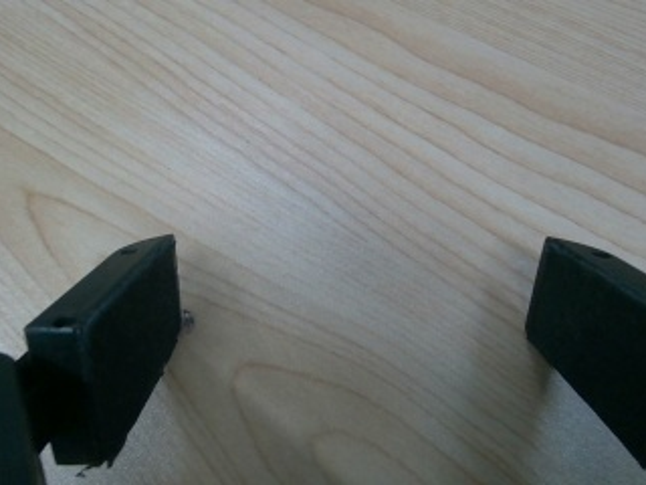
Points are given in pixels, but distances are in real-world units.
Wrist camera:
measured distance the point at (154, 316) to the point at (519, 209): 9.4 centimeters
line length the point at (491, 318) to the point at (342, 411): 4.1 centimeters
more distant of the point at (519, 209) / the point at (342, 411): the point at (519, 209)
